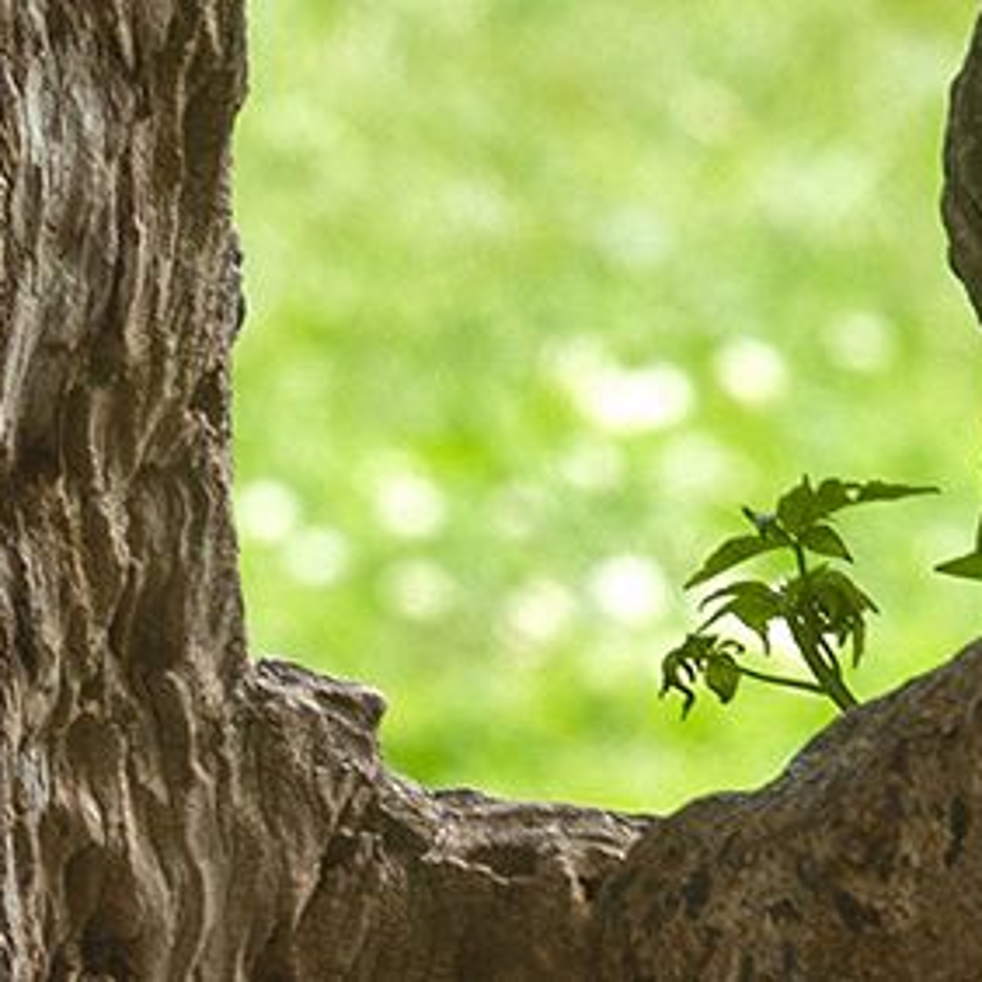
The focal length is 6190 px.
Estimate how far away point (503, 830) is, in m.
1.889
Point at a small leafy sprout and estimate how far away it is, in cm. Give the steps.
Location: (785, 600)
Opposite edges: (687, 712), (875, 482)
Apparent size = √((875 - 687)² + (712 - 482)²) = 297 px
Physical size ≈ 9.2 cm
Depth = focal length · physical size / apparent size = 6190 · 9.2 / 297 = 191.7 cm
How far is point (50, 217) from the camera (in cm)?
175.8
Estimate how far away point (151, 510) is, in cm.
182.8
